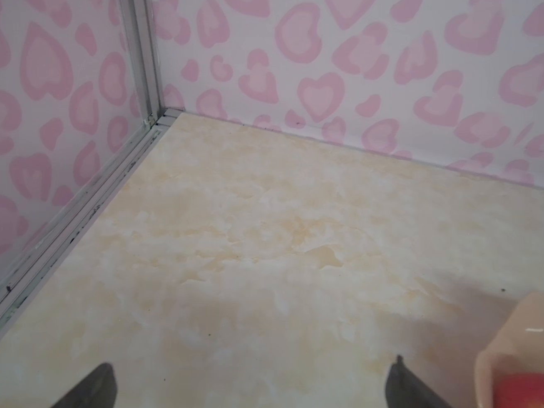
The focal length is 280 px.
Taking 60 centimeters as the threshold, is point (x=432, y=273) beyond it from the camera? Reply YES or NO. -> NO
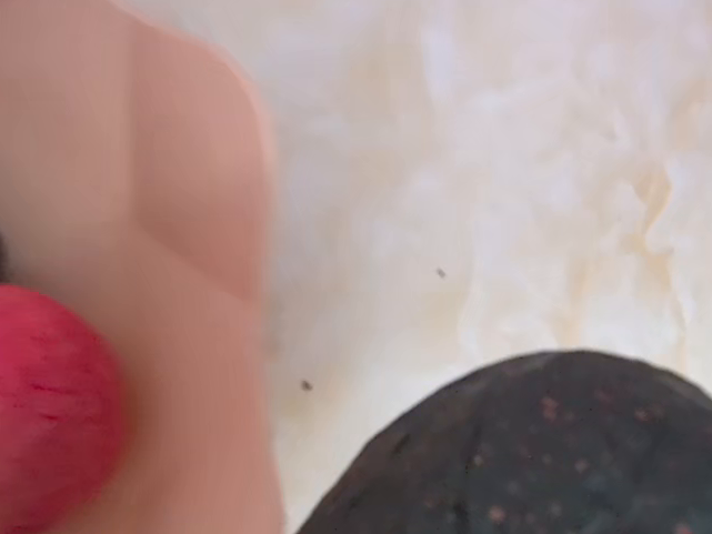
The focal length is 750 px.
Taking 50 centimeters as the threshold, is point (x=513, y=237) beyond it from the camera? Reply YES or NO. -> NO
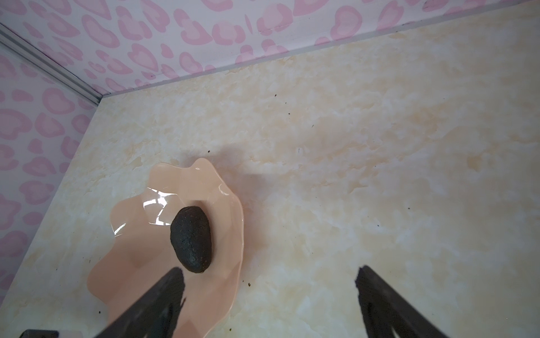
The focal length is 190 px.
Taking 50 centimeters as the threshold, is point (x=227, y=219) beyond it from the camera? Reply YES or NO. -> NO
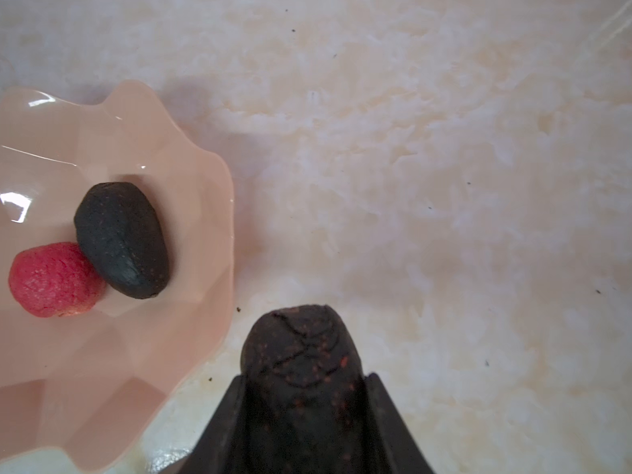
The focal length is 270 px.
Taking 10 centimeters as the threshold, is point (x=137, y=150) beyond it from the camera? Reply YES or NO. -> YES
